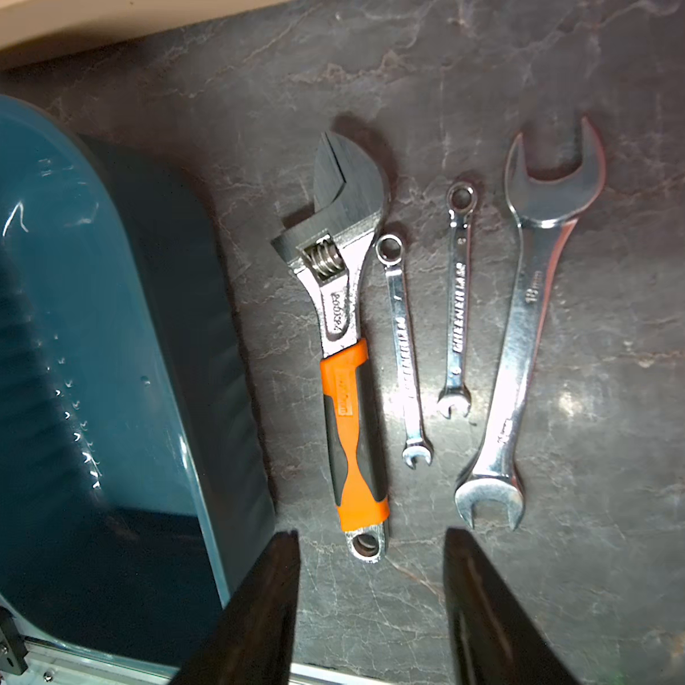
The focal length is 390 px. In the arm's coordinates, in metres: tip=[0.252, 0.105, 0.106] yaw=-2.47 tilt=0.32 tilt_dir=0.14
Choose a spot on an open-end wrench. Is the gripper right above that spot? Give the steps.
Open-end wrench: pixel (546, 203)
Going straight down, the gripper lands at: (426, 386)
Error right in the picture ≈ 0.043 m
Error up in the picture ≈ 0.078 m
Picture right, in the arm's axes = (cos(yaw), sin(yaw)) = (cos(-2.47), sin(-2.47)) = (-0.783, -0.622)
Picture up, in the arm's axes = (-sin(yaw), cos(yaw)) = (0.622, -0.783)
Move = error right × picture right + error up × picture up = 0.043 × (-0.783, -0.622) + 0.078 × (0.622, -0.783) = (0.015, -0.088) m
New position = tip + move = (0.252, 0.105) + (0.015, -0.088) = (0.267, 0.017) m
Distance to move = √(0.015² + (-0.088)²) = 0.089 m
Lined up (within 0.02 m)? 0.089 ≥ 0.02, so no
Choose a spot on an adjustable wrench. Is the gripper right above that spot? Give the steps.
Adjustable wrench: pixel (321, 248)
Going straight down, the gripper lands at: (426, 386)
Error right in the picture ≈ -0.046 m
Error up in the picture ≈ 0.061 m
Picture right, in the arm's axes = (cos(yaw), sin(yaw)) = (cos(-2.47), sin(-2.47)) = (-0.783, -0.622)
Picture up, in the arm's axes = (-sin(yaw), cos(yaw)) = (0.622, -0.783)
Move = error right × picture right + error up × picture up = -0.046 × (-0.783, -0.622) + 0.061 × (0.622, -0.783) = (0.074, -0.019) m
New position = tip + move = (0.252, 0.105) + (0.074, -0.019) = (0.326, 0.086) m
Distance to move = √(0.074² + (-0.019)²) = 0.076 m
Lined up (within 0.02 m)? 0.076 ≥ 0.02, so no
